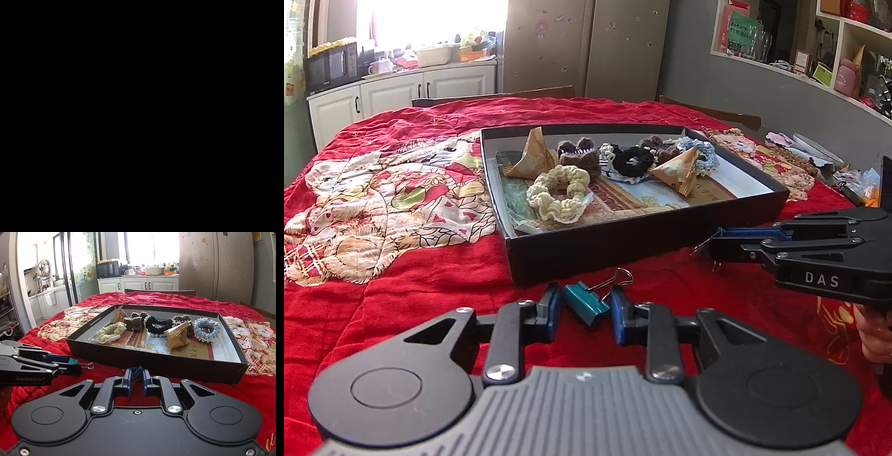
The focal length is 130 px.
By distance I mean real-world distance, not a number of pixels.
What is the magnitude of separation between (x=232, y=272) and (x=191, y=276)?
49.1 centimetres

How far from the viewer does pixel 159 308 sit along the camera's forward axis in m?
0.35

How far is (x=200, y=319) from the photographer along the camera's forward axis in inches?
10.29

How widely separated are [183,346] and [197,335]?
4.0 cm

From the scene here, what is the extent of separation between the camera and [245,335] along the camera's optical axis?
250mm

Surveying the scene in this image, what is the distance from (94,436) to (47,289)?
3870 millimetres

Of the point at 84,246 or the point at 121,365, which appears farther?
the point at 84,246

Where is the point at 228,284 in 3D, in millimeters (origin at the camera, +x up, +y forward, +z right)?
(609, 1027, 987)

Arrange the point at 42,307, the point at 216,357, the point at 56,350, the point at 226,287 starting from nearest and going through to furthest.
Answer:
1. the point at 216,357
2. the point at 56,350
3. the point at 226,287
4. the point at 42,307

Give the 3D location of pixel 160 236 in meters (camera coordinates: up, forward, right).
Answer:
(1.772, 1.630, 0.392)

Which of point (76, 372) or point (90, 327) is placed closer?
point (76, 372)

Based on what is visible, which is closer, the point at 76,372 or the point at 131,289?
the point at 76,372

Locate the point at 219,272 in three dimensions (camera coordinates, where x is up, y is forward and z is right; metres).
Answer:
(0.715, 1.015, 0.872)

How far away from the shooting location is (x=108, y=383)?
84 mm

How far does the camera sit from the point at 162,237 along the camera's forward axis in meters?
1.63

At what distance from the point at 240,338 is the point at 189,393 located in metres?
0.30

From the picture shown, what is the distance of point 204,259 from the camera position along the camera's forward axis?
1009 mm

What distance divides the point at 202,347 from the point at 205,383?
86 mm

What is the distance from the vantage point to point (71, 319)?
0.43m

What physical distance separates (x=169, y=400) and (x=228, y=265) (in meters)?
1.52

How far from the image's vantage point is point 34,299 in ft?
8.42

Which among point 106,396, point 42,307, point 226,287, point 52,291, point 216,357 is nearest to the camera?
point 106,396

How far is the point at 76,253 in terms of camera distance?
155.1cm
